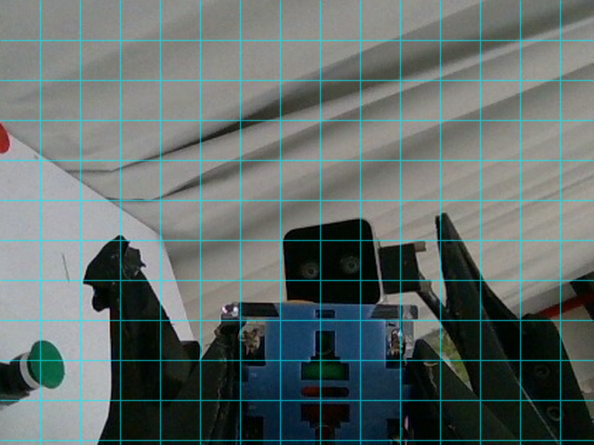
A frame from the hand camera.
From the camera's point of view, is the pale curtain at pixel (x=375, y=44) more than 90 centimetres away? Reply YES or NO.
NO.
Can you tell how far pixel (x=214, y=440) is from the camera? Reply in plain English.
Close to 7.5 centimetres.
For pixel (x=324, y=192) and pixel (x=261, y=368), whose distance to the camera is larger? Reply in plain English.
My answer is pixel (x=324, y=192).
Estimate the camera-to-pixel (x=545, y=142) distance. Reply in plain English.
Around 114.7 centimetres.
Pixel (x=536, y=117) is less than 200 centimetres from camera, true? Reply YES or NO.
YES.
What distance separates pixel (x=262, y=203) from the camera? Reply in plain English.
97.4 centimetres.
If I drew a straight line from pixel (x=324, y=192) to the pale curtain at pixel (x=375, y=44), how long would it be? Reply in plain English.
They're about 37.1 centimetres apart.
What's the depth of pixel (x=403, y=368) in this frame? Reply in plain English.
It's 9.4 centimetres away.
